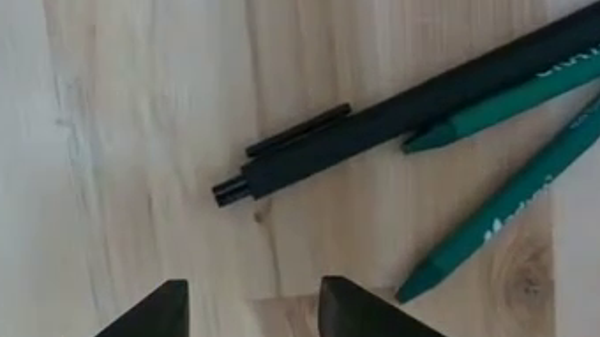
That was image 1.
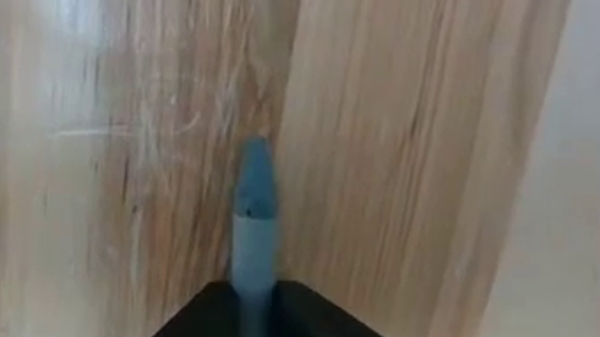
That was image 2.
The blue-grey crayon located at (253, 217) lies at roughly 0.100 m from the camera.
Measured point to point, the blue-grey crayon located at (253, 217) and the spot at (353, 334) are 0.029 m apart.
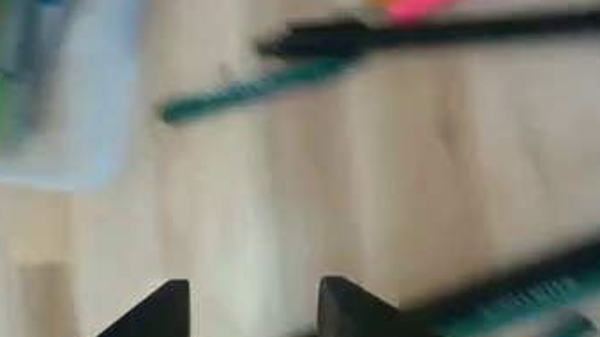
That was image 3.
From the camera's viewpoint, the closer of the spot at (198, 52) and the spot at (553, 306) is the spot at (553, 306).
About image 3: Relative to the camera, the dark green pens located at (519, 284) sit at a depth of 0.210 m.
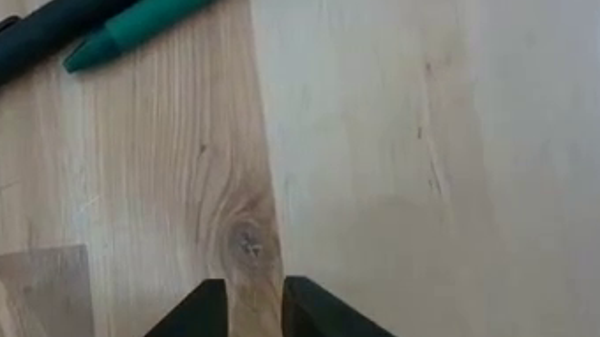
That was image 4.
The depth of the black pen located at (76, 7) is 0.127 m.
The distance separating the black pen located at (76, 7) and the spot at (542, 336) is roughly 0.121 m.
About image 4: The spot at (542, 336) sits 0.119 m from the camera.
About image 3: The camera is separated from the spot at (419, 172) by 0.227 m.
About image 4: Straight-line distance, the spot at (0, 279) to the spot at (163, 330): 0.067 m.
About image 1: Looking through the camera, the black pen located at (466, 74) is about 0.156 m away.
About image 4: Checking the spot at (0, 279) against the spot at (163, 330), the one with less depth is the spot at (163, 330).
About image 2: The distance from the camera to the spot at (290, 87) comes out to 0.099 m.
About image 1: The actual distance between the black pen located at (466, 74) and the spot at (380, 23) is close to 0.026 m.
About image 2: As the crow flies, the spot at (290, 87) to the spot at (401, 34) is 0.020 m.
